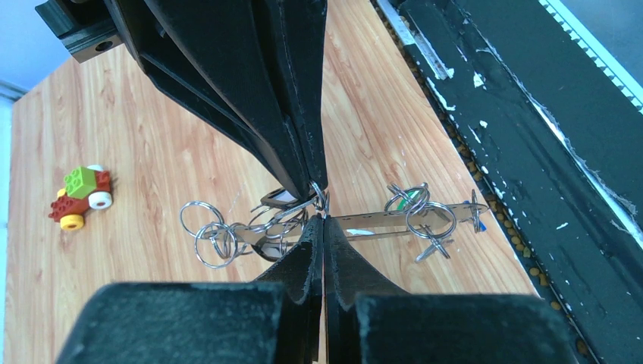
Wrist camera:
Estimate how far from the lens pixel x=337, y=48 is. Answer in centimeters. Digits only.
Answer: 37.7
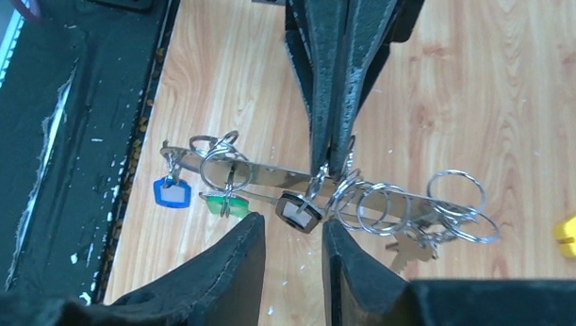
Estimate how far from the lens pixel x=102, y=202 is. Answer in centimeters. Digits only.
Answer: 35.8
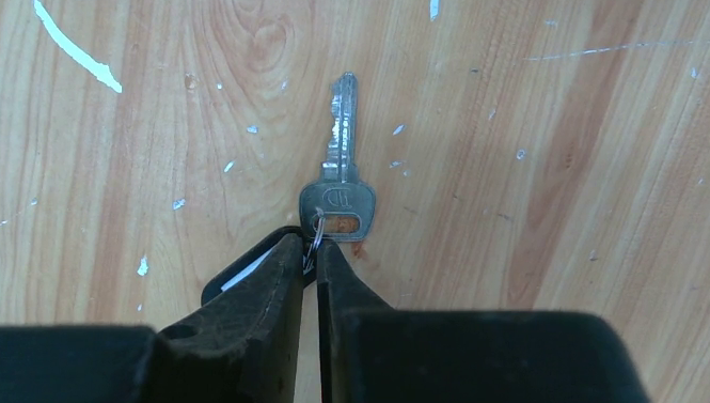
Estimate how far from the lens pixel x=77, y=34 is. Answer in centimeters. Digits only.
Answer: 12.9
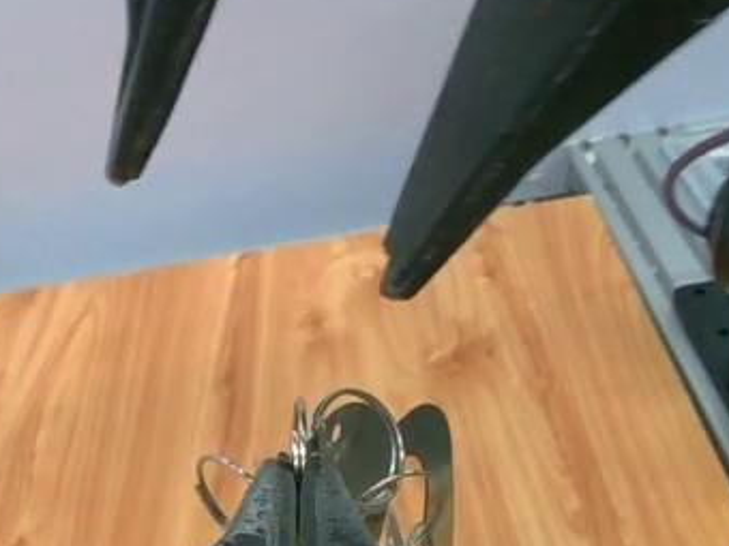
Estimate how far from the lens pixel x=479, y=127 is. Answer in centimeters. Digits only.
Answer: 17.6
